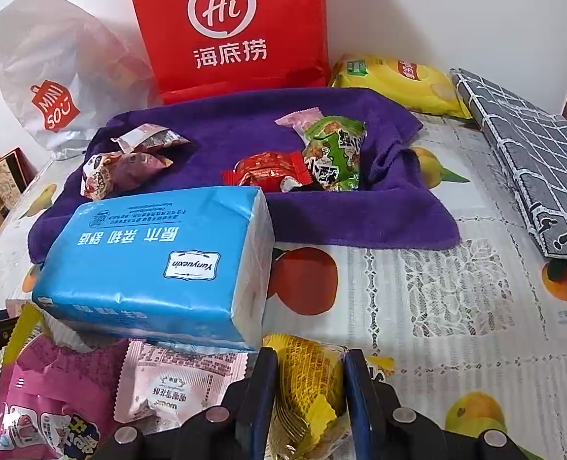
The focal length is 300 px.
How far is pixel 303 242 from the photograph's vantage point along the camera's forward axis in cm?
21.8

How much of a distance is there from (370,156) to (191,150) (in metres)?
0.198

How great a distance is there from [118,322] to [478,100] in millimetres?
395

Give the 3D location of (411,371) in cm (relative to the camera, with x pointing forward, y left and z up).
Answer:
(14.5, -7.1, -7.8)

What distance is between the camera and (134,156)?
27.6 cm

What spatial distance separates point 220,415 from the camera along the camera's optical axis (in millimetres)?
69

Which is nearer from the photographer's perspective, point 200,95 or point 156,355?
point 156,355

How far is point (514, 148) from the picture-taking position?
222mm

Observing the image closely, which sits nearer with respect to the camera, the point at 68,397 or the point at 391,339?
the point at 68,397

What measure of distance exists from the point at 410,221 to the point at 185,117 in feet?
1.023

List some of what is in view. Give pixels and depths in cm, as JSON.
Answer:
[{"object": "pink packets", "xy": [177, 384], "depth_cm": 14.0}, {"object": "blue tissue pack", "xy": [157, 266], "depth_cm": 14.4}, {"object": "yellow packet", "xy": [305, 389], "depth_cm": 9.1}]

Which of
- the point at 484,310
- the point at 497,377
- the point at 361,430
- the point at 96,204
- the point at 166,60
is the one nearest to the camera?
the point at 361,430

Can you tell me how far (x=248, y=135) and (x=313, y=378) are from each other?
29.2 centimetres

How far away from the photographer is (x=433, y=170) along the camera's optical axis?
261 mm

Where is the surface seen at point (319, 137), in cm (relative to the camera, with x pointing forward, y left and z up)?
(22.4, -2.6, 7.1)

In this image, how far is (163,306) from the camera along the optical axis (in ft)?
0.432

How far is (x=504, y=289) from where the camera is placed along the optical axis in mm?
168

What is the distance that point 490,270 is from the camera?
180 millimetres
